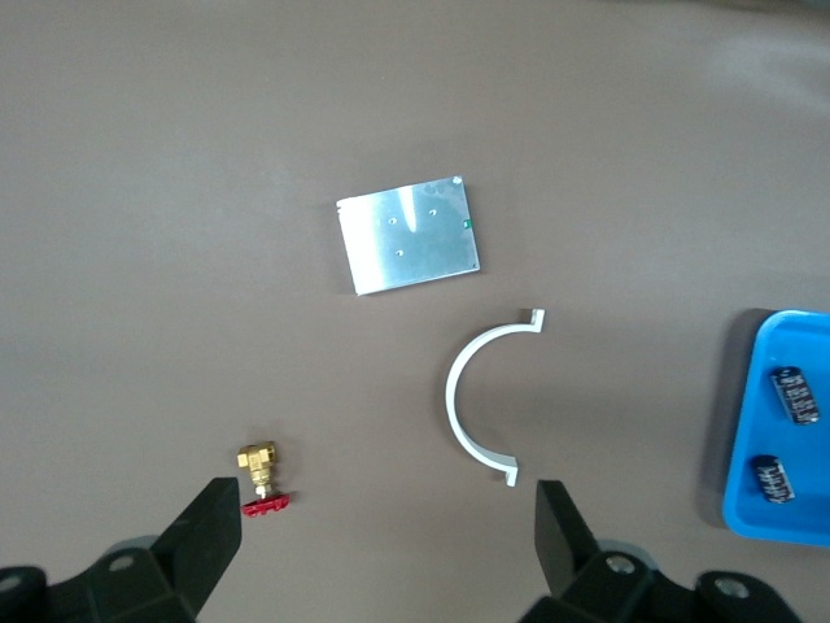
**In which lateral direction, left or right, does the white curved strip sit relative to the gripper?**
Right

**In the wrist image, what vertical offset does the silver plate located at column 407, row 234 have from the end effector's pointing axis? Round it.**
Up: 12 centimeters

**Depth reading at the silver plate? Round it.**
52 centimeters

